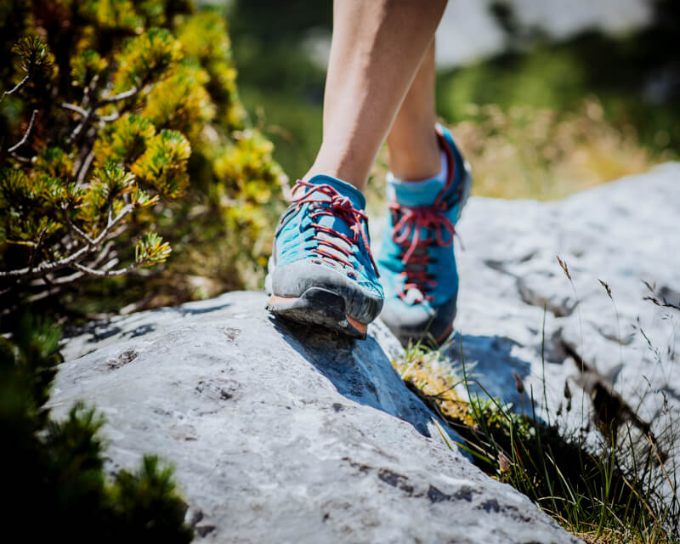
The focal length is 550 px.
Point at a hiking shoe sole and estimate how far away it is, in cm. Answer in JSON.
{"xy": [318, 311], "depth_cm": 51.6}
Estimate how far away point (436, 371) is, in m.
0.698
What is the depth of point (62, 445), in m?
0.346
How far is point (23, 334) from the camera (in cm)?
34.1
